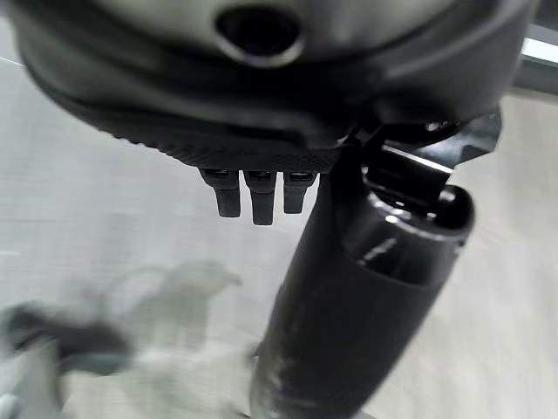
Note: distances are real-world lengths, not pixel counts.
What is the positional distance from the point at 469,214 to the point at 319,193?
0.040 meters

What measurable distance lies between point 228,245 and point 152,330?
213 millimetres

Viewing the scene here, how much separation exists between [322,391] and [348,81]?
101mm

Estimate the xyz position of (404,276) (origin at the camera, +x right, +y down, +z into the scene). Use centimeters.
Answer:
(3.0, 1.5, 6.8)

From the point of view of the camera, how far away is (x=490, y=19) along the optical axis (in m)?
0.046

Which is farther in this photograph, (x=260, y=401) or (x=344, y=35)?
(x=260, y=401)

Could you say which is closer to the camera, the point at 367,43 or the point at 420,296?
the point at 367,43

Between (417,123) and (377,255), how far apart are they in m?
0.034

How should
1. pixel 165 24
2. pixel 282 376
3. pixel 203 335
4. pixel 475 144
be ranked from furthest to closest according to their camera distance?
pixel 203 335 → pixel 282 376 → pixel 475 144 → pixel 165 24

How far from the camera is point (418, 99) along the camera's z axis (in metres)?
0.058

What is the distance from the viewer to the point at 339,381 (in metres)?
0.093

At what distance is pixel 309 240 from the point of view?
8.3 centimetres

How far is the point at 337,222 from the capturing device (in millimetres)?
72

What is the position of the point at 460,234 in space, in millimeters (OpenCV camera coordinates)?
(42, 4, 65)

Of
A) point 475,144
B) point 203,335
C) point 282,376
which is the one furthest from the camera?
point 203,335

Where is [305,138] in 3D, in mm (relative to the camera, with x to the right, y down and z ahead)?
(4, -19, 63)

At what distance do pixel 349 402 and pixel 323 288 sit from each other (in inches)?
2.08

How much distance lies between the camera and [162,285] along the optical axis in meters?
0.527

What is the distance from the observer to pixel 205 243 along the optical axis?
55.9 centimetres

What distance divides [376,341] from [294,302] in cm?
2.8

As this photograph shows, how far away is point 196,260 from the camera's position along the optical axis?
54.8 cm

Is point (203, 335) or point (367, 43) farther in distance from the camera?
point (203, 335)

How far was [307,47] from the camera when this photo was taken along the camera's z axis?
4.8 centimetres
